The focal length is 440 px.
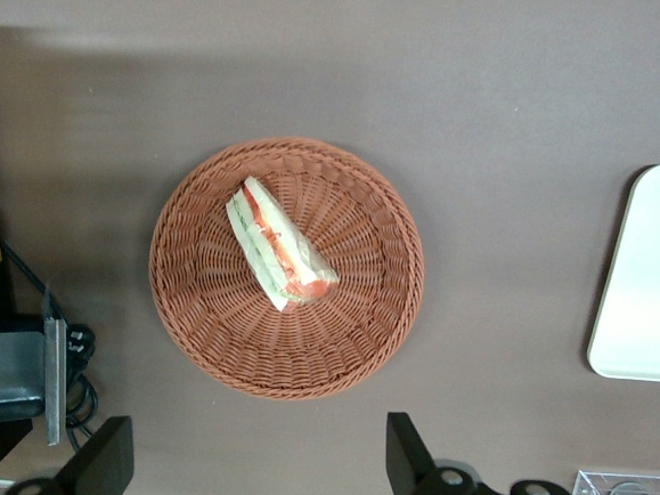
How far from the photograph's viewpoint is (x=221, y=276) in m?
0.52

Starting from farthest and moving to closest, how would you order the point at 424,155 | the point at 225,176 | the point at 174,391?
the point at 174,391 → the point at 424,155 → the point at 225,176

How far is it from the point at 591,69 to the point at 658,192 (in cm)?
16.3

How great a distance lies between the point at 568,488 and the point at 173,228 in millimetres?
626

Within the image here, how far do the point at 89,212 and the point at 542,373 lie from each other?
1.942 ft

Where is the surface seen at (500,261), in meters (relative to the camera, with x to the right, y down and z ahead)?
(0.204, 0.017, 0.531)

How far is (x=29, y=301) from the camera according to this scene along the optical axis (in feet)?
1.75

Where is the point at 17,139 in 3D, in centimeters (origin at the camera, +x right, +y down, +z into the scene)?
(-35.1, -12.1, 48.9)

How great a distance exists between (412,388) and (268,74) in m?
0.42

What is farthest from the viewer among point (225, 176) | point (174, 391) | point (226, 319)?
point (174, 391)

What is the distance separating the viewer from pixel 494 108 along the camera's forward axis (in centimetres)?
48.8

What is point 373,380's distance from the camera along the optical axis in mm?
567

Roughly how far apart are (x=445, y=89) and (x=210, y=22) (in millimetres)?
260

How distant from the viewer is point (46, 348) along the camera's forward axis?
473 mm

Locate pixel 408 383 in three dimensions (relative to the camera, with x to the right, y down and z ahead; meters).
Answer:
(0.101, 0.175, 0.569)

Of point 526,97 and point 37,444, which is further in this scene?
point 37,444

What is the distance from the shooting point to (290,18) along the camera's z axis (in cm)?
46.4

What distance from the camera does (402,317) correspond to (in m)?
0.49

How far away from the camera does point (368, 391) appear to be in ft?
1.87

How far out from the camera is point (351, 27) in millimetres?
467

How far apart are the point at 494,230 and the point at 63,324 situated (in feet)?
1.62

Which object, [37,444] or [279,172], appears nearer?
[279,172]

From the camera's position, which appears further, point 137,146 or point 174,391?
point 174,391
